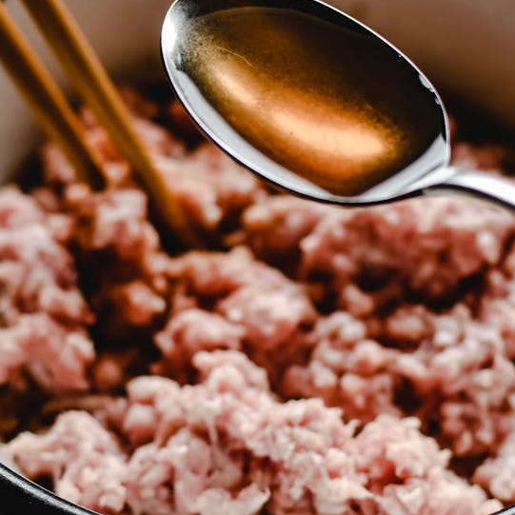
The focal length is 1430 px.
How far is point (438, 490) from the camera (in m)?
0.268
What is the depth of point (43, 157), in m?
0.330
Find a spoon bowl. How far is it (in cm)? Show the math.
Position in the image: (303, 93)
Edges: (166, 16), (443, 167)
Apparent size = √((443 - 166)² + (167 - 16)²) = 315 px
Physical size ≈ 6.3 cm
Depth = focal length · physical size / apparent size = 1430 · 6.3 / 315 = 28.6 cm
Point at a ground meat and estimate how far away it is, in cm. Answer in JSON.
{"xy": [281, 351], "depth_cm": 29.8}
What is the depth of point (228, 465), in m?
0.273
